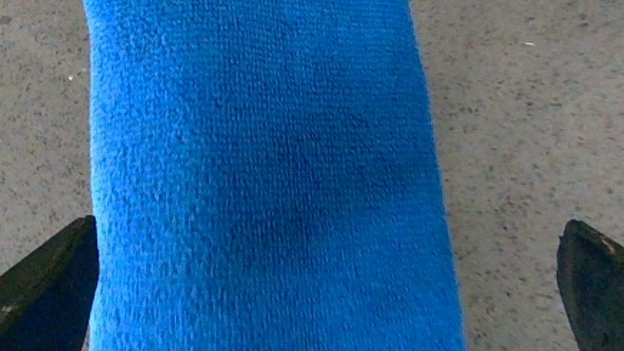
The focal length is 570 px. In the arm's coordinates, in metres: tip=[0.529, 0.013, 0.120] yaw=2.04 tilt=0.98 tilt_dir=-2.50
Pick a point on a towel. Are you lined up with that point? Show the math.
Towel: at (259, 156)
Where the gripper would land if lowered vertically: (352, 294)
Offset right in the picture: about -0.024 m
Offset up in the picture: about 0.035 m
Picture right, in the arm's axes = (cos(yaw), sin(yaw)) = (cos(2.04), sin(2.04)) = (-0.452, 0.892)
Picture up, in the arm's axes = (-sin(yaw), cos(yaw)) = (-0.892, -0.452)
Move = offset right * picture right + offset up * picture up = -0.024 * (-0.452, 0.892) + 0.035 * (-0.892, -0.452) = (-0.020, -0.037) m
Goal = tip + move = (0.529, 0.013) + (-0.020, -0.037) = (0.509, -0.024) m
Distance to move = sqrt((-0.020)^2 + (-0.037)^2) = 0.042 m
Lined up (within 0.02 m)? 0.042 >= 0.02, so no
